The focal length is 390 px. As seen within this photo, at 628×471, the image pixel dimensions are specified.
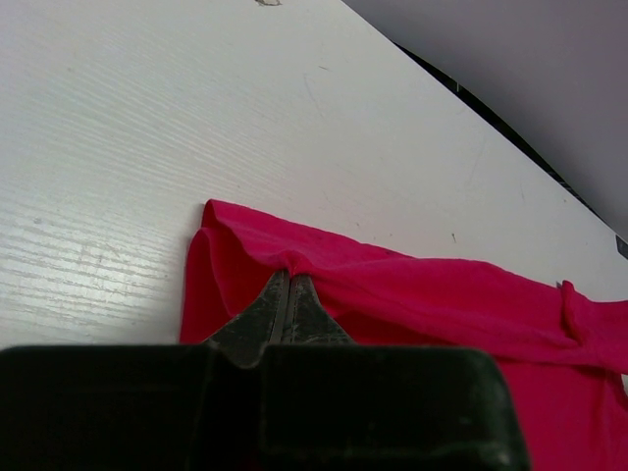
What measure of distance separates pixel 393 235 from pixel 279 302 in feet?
0.75

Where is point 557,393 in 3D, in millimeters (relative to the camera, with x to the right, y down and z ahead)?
(277, 171, 420)

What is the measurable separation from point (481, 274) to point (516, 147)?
237 millimetres

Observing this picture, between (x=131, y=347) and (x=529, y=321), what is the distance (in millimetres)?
445

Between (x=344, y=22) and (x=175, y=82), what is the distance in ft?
0.60

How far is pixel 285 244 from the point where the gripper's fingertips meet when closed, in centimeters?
8.9

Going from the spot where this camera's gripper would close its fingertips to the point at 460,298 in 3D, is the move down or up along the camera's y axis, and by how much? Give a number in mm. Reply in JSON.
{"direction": "down", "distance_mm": 34}

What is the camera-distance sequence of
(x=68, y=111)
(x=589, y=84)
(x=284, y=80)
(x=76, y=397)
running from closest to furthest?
(x=76, y=397), (x=68, y=111), (x=284, y=80), (x=589, y=84)

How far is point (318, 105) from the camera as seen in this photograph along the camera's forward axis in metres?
0.30

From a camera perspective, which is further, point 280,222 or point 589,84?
point 589,84

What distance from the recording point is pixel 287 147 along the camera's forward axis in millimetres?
273

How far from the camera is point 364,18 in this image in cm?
37.7

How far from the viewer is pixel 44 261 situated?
0.577 feet

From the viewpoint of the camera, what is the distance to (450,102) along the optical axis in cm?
42.1

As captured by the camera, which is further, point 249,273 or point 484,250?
point 484,250

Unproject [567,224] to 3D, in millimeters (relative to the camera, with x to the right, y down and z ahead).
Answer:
(378, -22, 552)

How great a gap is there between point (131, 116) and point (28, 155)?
0.06 metres

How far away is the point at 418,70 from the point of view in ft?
1.29

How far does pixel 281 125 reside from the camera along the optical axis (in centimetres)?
27.3

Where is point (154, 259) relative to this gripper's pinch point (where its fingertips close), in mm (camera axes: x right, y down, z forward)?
(-76, -6, 56)

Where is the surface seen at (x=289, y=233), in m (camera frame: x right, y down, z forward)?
(-0.011, -0.004, 0.253)

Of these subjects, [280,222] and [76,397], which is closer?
[76,397]

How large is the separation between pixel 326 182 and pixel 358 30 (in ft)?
0.53

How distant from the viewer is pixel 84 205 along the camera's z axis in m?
0.19

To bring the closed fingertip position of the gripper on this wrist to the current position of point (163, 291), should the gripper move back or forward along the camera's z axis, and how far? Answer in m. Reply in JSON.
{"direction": "forward", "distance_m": 0.055}

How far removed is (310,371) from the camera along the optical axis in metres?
0.03

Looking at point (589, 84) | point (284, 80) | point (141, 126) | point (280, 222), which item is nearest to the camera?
point (141, 126)
